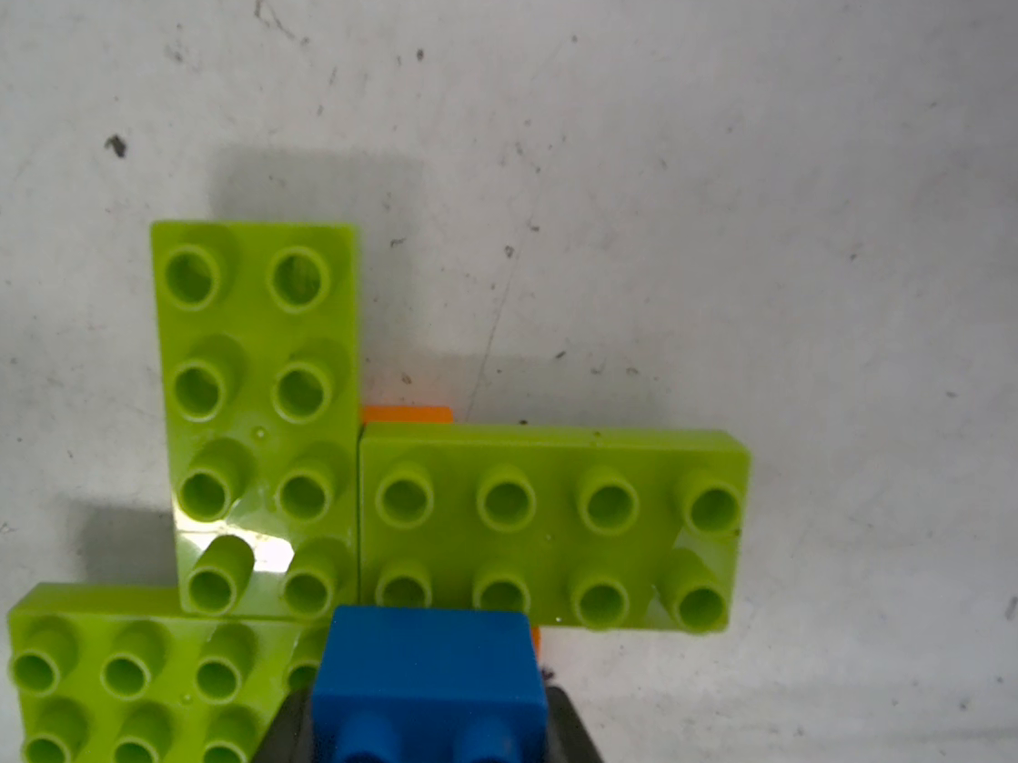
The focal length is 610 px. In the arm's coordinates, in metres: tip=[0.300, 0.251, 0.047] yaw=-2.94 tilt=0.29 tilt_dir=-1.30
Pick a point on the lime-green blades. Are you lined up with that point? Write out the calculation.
Lime-green blades: at (259, 396)
Where the gripper would land: (437, 724)
Error right in the image ≈ -0.028 m
Error up in the image ≈ 0.046 m
Image right, in the arm's axes = (cos(yaw), sin(yaw)) = (cos(-2.94), sin(-2.94)) = (-0.980, -0.200)
Image up, in the arm's axes = (-sin(yaw), cos(yaw)) = (0.200, -0.980)
Move = error right × image right + error up × image up = -0.028 × (-0.980, -0.200) + 0.046 × (0.200, -0.980) = (0.037, -0.039) m
Goal = tip + move = (0.300, 0.251) + (0.037, -0.039) = (0.337, 0.212) m
Distance to move = √(0.037² + (-0.039)²) = 0.054 m
Lined up (within 0.02 m)? 0.054 ≥ 0.02, so no
